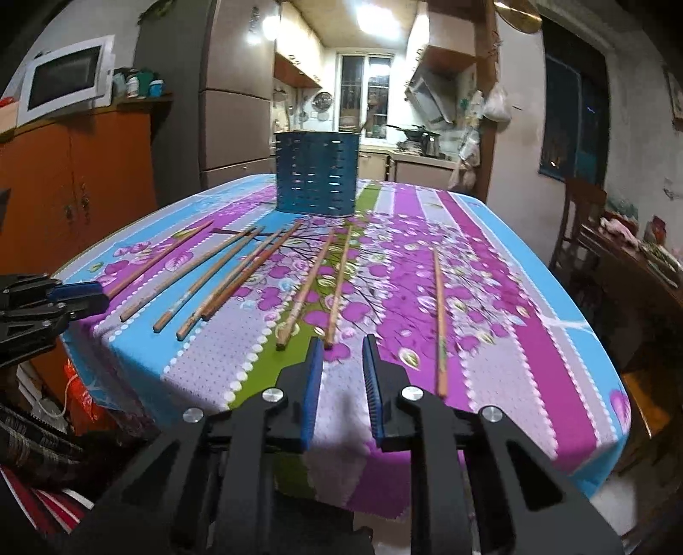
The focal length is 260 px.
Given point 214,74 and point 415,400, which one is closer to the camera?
point 415,400

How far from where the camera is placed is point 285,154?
15.42 inches

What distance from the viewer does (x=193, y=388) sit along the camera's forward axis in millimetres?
134

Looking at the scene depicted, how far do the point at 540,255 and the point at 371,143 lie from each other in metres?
2.672

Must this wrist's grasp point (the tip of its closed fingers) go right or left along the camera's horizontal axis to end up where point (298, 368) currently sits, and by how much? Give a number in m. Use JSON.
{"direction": "left", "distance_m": 0.019}

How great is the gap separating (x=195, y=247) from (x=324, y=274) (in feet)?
0.620

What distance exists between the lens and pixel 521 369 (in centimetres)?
15.7

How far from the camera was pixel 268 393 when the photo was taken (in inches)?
3.08

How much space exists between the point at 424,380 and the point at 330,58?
402.4 cm

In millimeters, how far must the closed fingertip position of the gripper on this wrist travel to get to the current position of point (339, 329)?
64

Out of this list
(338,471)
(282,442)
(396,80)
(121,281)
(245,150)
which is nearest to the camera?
(282,442)

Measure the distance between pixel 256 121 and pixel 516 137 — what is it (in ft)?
4.917

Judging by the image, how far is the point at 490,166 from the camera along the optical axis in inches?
50.26

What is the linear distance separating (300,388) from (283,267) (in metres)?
0.199

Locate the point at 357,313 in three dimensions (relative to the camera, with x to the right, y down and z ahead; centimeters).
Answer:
(1.2, 2.5, 21.2)

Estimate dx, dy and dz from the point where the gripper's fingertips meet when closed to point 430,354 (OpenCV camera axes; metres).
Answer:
(0.061, 0.015, 0.045)

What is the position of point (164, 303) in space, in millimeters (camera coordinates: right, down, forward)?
(-169, 20, 204)

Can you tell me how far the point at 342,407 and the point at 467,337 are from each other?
115 mm

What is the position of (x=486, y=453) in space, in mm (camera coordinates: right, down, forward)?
(40, 48, 53)

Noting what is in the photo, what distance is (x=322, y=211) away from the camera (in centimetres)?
42.3

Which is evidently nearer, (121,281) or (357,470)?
(357,470)

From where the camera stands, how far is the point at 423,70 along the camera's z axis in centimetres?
167.9

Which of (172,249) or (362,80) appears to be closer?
(172,249)

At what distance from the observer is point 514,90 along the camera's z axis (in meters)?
0.990

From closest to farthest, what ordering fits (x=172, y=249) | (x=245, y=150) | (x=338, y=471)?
(x=338, y=471) → (x=172, y=249) → (x=245, y=150)

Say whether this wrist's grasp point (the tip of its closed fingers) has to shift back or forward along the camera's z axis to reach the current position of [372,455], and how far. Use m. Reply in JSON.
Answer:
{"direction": "back", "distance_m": 0.018}

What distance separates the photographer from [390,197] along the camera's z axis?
58.8 cm
